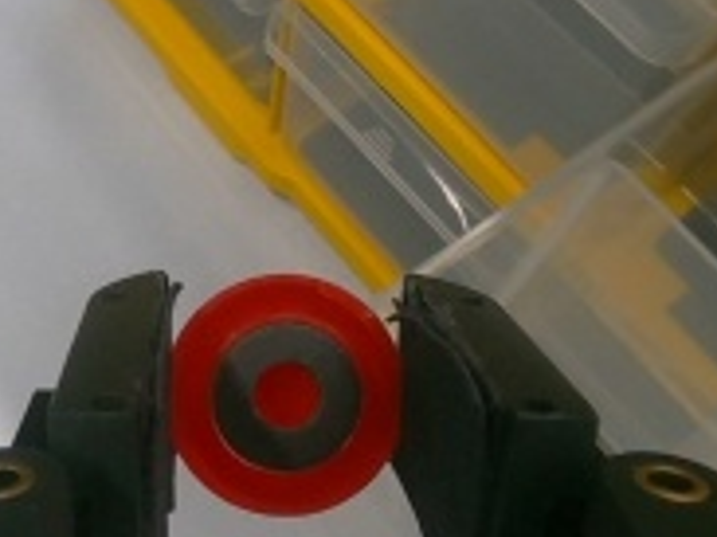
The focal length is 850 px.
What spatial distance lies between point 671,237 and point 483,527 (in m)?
0.100

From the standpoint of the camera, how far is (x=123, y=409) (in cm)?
7.4

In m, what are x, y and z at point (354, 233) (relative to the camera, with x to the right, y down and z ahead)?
(-0.003, -0.013, 0.340)

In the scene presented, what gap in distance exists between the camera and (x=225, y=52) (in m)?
0.356

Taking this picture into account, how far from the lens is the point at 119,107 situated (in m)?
0.377

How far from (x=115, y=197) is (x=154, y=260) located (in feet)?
0.113

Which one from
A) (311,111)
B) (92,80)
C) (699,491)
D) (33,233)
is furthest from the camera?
(92,80)

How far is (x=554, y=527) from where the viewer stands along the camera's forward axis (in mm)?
81

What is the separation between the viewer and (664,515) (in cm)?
7.1

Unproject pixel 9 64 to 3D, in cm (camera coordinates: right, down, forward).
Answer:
(-16.0, -9.4, 37.7)

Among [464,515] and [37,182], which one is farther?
[37,182]

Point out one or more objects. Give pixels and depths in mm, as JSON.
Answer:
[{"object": "red disc", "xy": [287, 397], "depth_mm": 103}]

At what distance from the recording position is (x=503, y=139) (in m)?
0.244

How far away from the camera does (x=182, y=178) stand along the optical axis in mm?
368

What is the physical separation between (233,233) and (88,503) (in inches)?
11.41

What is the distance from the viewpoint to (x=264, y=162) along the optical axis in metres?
0.350

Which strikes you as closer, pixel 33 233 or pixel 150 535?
pixel 150 535

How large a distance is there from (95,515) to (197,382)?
0.097ft
